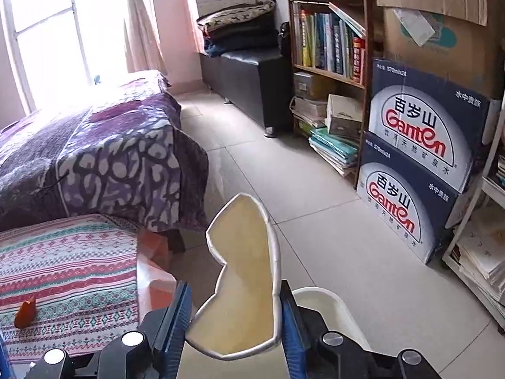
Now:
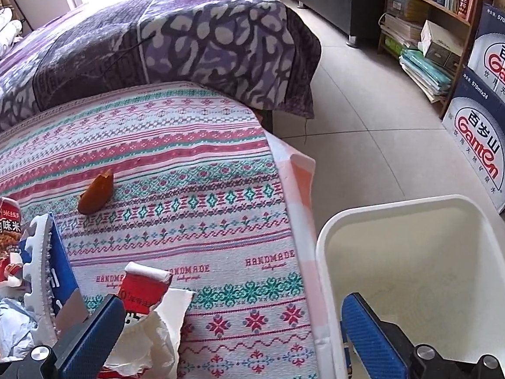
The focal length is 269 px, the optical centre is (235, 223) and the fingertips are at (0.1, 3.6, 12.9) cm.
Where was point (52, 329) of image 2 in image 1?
out of view
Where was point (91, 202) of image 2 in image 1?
[22, 320]
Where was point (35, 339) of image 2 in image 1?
out of view
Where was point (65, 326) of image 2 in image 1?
out of view
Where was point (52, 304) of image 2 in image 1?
out of view
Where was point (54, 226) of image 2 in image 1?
out of view
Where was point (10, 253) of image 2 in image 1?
out of view
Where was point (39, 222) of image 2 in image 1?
out of view
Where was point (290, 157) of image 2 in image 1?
[150, 283]
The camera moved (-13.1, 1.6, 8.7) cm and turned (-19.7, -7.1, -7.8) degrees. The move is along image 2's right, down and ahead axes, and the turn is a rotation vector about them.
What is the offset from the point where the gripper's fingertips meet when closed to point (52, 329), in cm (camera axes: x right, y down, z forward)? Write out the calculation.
Match in image 1: out of view, so can't triangulate
Depth by eye ≈ 16.6 cm
Right of the camera ≈ -14.6 cm
Down from the camera ≈ 8.5 cm
From the fingertips = (right, down, depth) - fingertips = (-14.6, 8.5, 16.6) - (0.1, 3.6, 12.9) = (-14.7, 4.9, 3.7) cm
Would the fingertips close on that exact spot? no
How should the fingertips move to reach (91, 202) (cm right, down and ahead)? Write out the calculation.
Match in image 1: (22, 320)
Lens distortion: too large to triangulate
Depth by eye ≈ 25.9 cm
Right of the camera ≈ -15.4 cm
Down from the camera ≈ -2.3 cm
From the fingertips = (right, down, depth) - fingertips = (-15.4, -2.3, 25.9) - (0.1, 3.6, 12.9) = (-15.5, -5.9, 13.0) cm
Would the fingertips close on that exact spot? no
